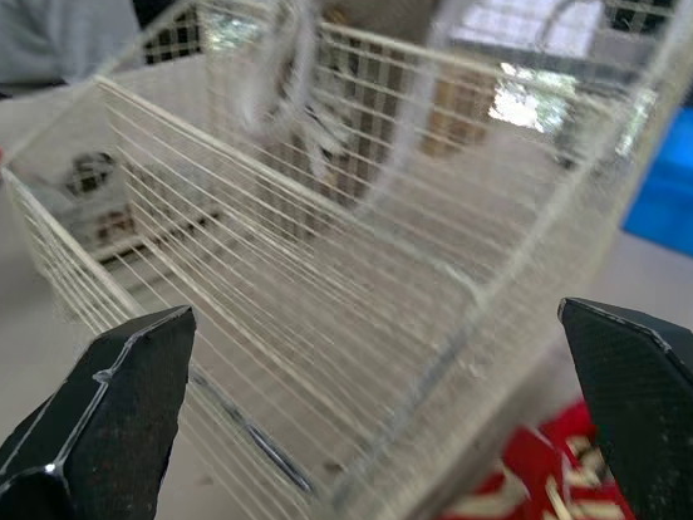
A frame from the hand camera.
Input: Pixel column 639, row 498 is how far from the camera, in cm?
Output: 7.6 cm
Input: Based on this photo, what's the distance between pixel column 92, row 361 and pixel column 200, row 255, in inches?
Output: 11.6 in
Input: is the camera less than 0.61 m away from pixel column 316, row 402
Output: yes
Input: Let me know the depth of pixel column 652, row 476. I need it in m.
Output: 0.072 m
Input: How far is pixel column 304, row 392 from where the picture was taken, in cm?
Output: 26.2 cm
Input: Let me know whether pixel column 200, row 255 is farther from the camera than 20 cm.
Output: yes
